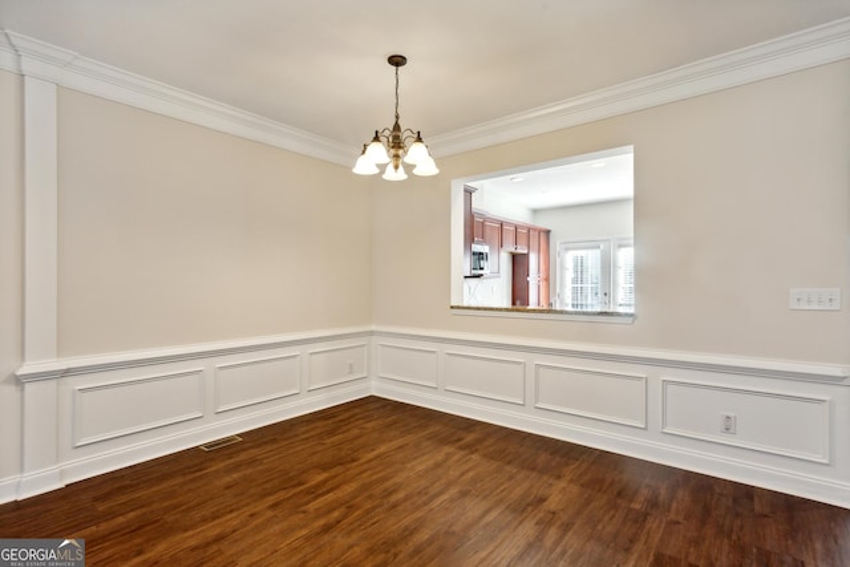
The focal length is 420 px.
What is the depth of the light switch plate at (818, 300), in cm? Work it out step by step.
Endpoints: (789, 299), (841, 299)
Physical size ≈ 32.2 cm
Apparent size = 841 - 789 = 52 px
Depth = focal length · physical size / apparent size = 420 · 32.2 / 52 = 260.1 cm
